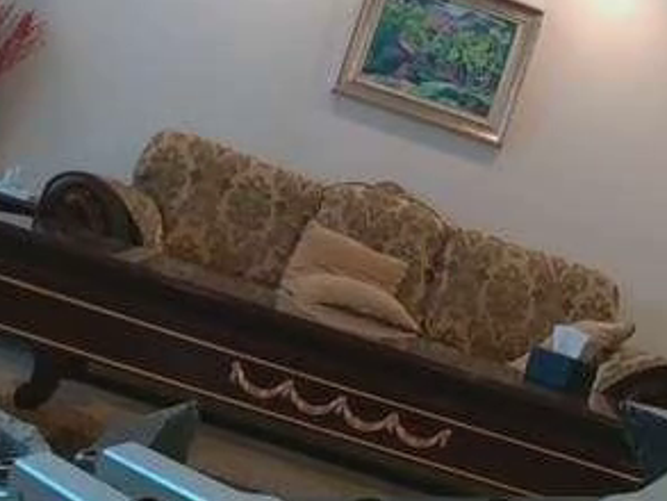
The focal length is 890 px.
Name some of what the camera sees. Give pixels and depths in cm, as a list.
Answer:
- table (269, 372): 179.8 cm

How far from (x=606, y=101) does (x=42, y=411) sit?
277.9cm

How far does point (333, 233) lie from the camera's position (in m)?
3.616

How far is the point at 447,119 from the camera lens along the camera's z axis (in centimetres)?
399.0

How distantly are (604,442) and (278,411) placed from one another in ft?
2.163

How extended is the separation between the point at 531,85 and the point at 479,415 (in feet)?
8.300

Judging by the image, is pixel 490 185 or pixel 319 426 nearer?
pixel 319 426

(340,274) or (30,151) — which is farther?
(30,151)

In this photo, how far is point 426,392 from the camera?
70.69 inches

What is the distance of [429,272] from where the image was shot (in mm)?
3686

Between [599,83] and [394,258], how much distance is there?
1303 millimetres

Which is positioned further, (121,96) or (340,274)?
(121,96)

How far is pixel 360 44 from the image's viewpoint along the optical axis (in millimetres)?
3992

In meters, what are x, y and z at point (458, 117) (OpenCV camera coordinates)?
(0.564, -0.603, 3.993)

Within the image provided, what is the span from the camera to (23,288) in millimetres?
1787

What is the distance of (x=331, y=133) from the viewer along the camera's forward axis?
156.90 inches

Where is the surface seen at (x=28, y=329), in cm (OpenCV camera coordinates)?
(-60.1, 15.3, 178.8)

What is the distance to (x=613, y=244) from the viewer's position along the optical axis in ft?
13.073
